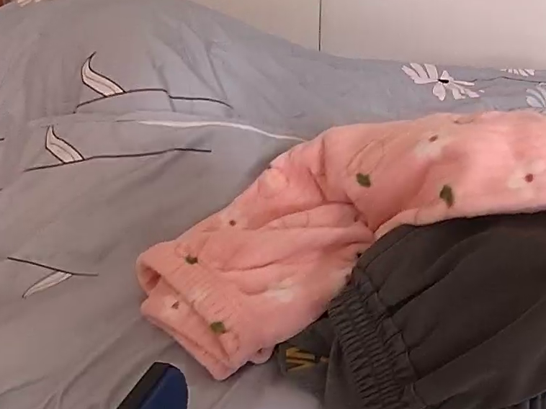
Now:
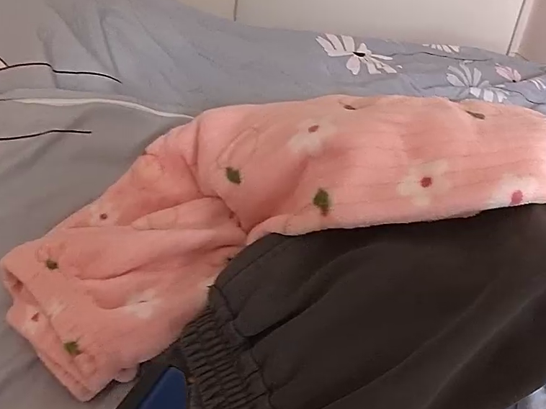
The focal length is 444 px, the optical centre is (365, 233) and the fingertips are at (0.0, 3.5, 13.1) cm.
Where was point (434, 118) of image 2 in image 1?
[529, 128]
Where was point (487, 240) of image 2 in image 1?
out of view
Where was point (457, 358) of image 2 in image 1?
out of view
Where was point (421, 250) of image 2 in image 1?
[526, 233]
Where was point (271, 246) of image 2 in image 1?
[404, 234]
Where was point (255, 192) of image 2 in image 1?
[385, 192]
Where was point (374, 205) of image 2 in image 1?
[490, 197]
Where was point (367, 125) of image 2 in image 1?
[477, 134]
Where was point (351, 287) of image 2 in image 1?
[474, 262]
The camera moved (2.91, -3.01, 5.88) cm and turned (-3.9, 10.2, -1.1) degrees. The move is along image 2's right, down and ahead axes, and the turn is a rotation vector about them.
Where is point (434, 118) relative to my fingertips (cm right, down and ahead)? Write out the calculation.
Same point in image 1: (529, 128)
Lens distortion: too large to triangulate
Depth ≈ 30.2 cm
Right of the camera ≈ 4.8 cm
Down from the camera ≈ -8.1 cm
From the fingertips = (right, down, depth) − fingertips = (4.8, -8.1, 30.2) − (0.0, 3.5, 13.1) = (4.8, -11.6, 17.1) cm
Would closing now pinch that exact spot? no
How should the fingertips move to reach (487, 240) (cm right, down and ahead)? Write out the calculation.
Same point in image 1: out of view, so can't triangulate
Depth ≈ 25.9 cm
Right of the camera ≈ 7.3 cm
Down from the camera ≈ 0.4 cm
From the fingertips = (right, down, depth) − fingertips = (7.3, 0.4, 25.9) − (0.0, 3.5, 13.1) = (7.3, -3.1, 12.8) cm
Would closing now pinch that exact spot? no
